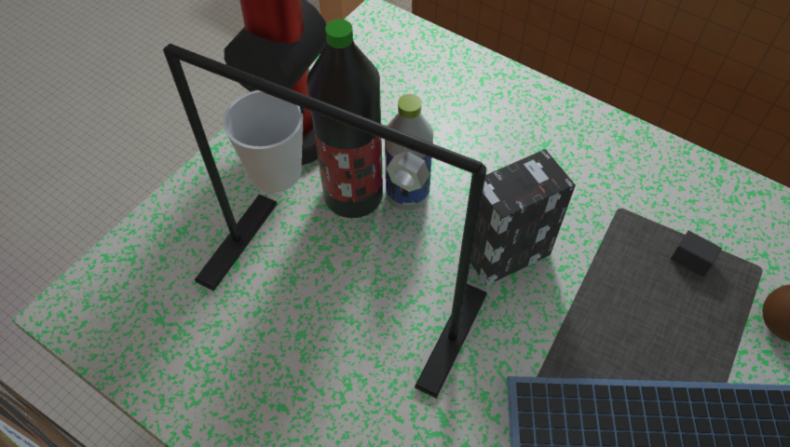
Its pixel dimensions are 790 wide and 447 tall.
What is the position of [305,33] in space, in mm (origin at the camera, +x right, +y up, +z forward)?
(-118, 248, 913)

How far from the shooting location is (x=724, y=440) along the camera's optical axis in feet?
2.661

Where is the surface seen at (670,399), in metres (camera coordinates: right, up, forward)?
(0.332, -0.212, 0.839)

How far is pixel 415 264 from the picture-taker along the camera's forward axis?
963mm

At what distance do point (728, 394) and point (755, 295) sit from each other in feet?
0.539

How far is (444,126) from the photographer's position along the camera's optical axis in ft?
3.617

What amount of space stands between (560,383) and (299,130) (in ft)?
1.488

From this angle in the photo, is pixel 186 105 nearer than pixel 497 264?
Yes

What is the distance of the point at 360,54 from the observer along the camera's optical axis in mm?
800

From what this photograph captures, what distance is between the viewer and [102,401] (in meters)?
1.515

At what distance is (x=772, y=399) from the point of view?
0.839 metres

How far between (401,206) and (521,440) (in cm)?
36.6

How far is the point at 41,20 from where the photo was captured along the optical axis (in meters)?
2.200

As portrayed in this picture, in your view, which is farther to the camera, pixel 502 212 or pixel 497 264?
pixel 497 264

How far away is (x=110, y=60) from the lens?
6.889 ft

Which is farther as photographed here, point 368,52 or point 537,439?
point 368,52

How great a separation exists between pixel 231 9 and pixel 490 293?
1640 mm
